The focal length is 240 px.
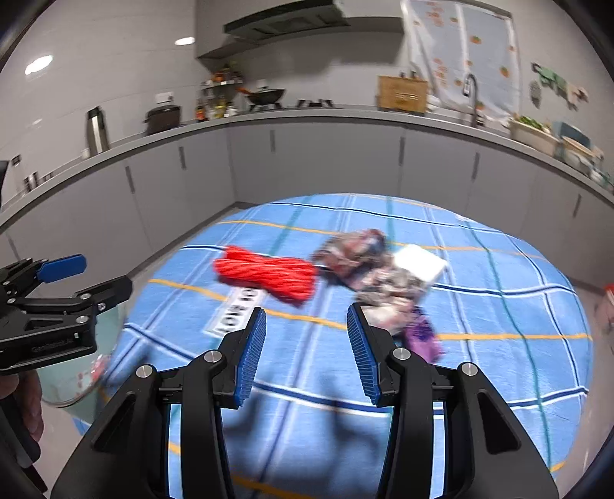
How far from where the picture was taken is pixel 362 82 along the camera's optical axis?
56.28 inches

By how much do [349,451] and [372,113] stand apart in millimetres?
1346

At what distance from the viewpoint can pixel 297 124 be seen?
51.69 inches

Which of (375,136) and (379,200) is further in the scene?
(375,136)

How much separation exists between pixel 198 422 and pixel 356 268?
22.3 cm

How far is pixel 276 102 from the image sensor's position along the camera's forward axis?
1550 mm

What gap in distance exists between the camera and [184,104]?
1626 mm

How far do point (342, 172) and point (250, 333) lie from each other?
139.2 centimetres

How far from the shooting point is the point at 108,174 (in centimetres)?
85.8

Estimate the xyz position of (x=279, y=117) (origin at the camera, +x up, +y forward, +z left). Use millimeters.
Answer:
(855, 1334, 152)

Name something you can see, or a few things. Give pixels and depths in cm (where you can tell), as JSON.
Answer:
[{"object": "glass bowl", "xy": [73, 384]}, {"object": "crumpled patterned wrapper", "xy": [380, 282], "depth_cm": 21.7}, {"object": "red mesh net", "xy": [269, 275]}]

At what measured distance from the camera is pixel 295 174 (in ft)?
4.972

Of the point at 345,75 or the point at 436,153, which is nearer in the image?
the point at 436,153

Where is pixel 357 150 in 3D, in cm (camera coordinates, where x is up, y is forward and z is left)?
(58.0, 124.9, -30.7)

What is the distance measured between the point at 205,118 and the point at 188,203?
0.989 metres

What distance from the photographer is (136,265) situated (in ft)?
3.862

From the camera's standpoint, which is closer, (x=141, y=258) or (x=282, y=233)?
(x=282, y=233)

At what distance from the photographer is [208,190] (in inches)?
62.14
